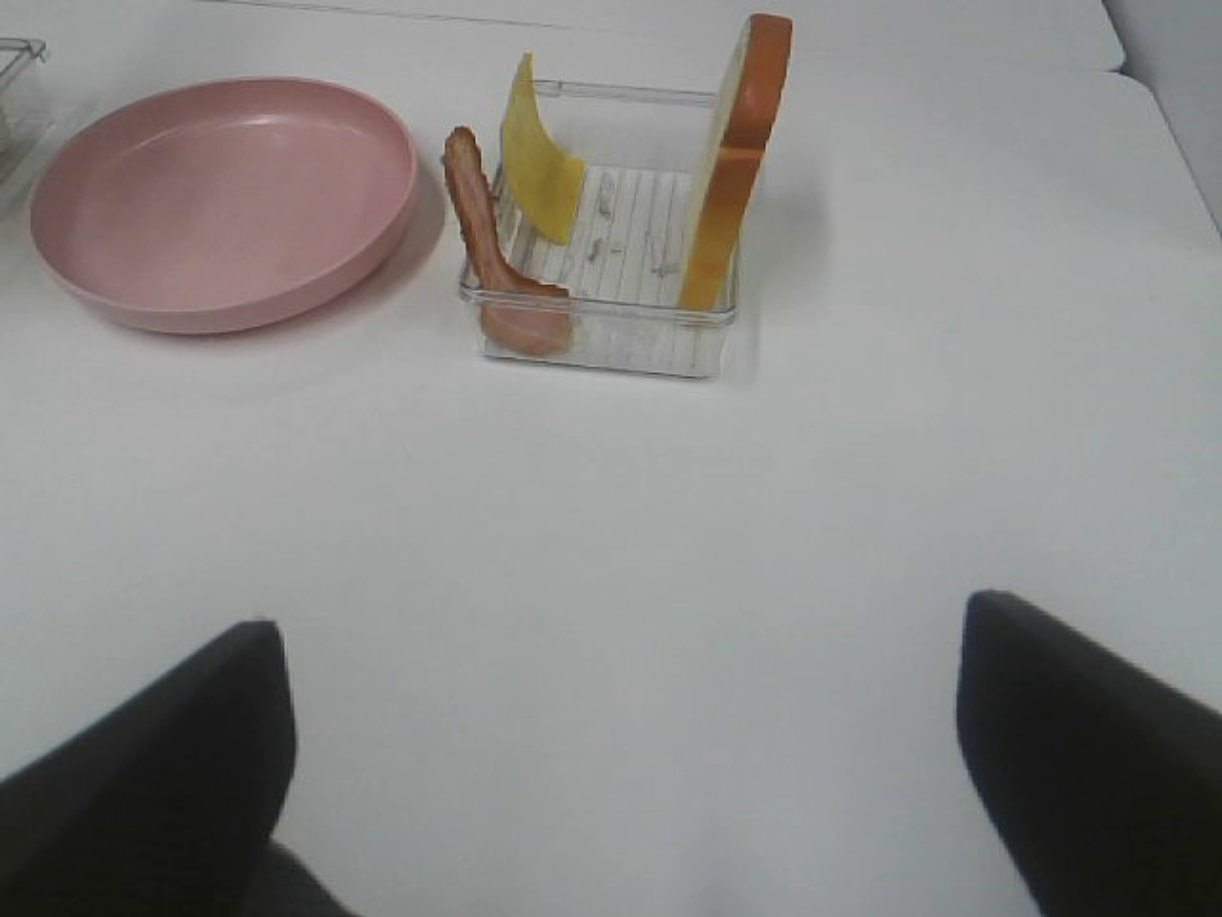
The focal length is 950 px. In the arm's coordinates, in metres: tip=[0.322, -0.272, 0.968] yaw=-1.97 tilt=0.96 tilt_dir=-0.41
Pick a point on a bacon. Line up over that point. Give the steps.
Bacon: pixel (537, 333)
Spot straight below the gripper: below the image
Offset right in the image: about -0.025 m
Offset up in the image: about 0.257 m
Image right, in the arm's axes = (cos(yaw), sin(yaw)) = (cos(-1.97), sin(-1.97)) = (-0.389, -0.921)
Image up, in the arm's axes = (-sin(yaw), cos(yaw)) = (0.921, -0.389)
Move = offset right * image right + offset up * image up = -0.025 * (-0.389, -0.921) + 0.257 * (0.921, -0.389) = (0.246, -0.077) m
Target = tip + move = (0.322, -0.272) + (0.246, -0.077) = (0.568, -0.349) m
Distance to move = sqrt(0.246^2 + (-0.077)^2) = 0.258 m
Lined up already (within 0.02 m)? 0.258 >= 0.02, so no
